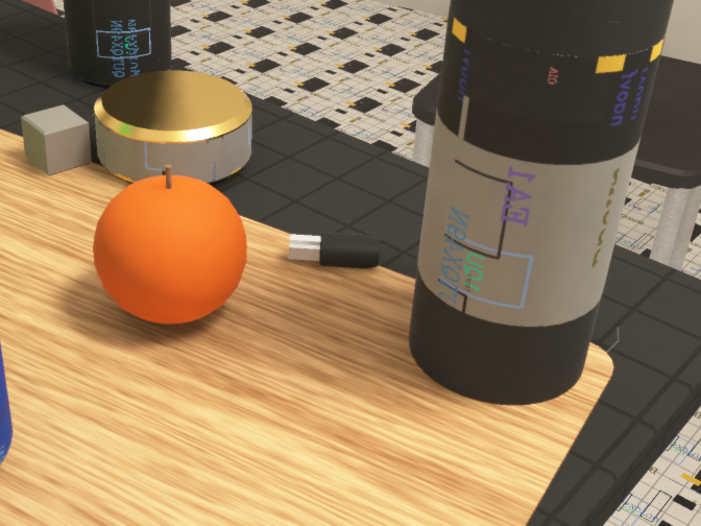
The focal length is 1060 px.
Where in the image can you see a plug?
(336, 249)

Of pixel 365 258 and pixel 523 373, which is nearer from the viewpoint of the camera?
pixel 523 373

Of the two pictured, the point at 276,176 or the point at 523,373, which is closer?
the point at 523,373

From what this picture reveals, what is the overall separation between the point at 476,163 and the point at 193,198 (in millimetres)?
123

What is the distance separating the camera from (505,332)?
0.411 metres

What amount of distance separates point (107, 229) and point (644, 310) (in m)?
0.248

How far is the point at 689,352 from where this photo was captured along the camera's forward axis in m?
0.472

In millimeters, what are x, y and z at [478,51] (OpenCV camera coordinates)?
(43, -72, 362)

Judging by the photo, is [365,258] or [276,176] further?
[276,176]

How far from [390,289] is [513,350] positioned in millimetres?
93

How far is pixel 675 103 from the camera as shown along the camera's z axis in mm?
1645

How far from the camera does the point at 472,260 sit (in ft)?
1.312

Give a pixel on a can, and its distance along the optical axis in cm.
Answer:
(173,126), 54.1 cm

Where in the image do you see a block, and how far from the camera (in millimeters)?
[56,140], 552 millimeters

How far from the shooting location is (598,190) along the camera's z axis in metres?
0.381

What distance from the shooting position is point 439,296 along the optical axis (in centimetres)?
42.0

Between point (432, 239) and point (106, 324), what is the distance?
0.148 meters

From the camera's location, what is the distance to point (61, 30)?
735 mm

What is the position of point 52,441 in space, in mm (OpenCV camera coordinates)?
(-112, 67, 394)

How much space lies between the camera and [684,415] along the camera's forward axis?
1.516ft
